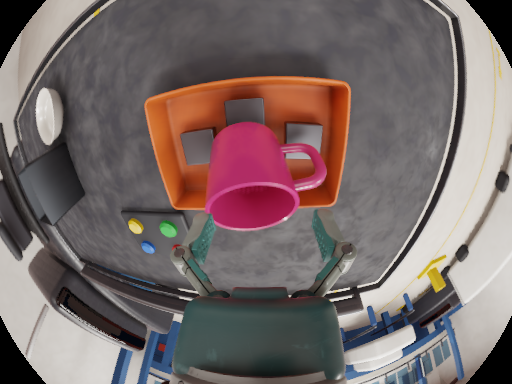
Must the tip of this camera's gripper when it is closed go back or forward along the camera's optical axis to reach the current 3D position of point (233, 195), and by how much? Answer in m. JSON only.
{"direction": "forward", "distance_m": 0.085}

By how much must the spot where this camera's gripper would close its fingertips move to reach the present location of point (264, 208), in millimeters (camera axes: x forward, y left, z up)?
(78, -5, 0)

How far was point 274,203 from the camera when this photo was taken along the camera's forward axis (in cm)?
19.2

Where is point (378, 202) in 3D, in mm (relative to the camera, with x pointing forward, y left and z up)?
(258, -224, -19)

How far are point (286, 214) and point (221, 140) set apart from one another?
0.10 meters

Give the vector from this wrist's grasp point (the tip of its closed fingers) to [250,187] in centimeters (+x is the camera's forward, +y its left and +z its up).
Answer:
(9.8, 1.2, 2.5)

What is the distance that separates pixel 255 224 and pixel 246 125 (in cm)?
10.7

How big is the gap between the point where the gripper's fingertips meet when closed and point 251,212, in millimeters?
80

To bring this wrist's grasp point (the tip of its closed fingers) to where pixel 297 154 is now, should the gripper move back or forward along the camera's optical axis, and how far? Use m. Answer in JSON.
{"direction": "forward", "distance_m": 0.082}

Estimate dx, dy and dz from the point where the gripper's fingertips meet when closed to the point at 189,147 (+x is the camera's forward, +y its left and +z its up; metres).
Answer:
(0.082, 0.089, 0.075)

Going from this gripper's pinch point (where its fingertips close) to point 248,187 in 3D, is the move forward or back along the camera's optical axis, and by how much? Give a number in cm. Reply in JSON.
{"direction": "forward", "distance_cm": 9.8}

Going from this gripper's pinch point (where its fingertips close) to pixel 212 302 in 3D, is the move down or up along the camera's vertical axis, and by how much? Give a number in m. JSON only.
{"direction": "down", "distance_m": 0.020}

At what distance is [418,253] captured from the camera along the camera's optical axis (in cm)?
183.3

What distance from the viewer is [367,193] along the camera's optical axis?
250 millimetres

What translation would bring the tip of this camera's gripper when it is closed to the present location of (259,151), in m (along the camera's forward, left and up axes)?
(0.022, 0.002, 0.053)

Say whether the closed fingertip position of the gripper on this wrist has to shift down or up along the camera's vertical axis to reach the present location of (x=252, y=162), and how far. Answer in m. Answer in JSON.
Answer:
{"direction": "up", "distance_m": 0.042}

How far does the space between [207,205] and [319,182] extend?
0.10 metres

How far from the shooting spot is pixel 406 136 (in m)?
0.19

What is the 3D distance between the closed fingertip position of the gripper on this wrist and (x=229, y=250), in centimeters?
24.7

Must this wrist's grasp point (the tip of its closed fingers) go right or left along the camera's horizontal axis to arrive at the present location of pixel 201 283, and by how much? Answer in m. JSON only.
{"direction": "left", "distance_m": 0.031}
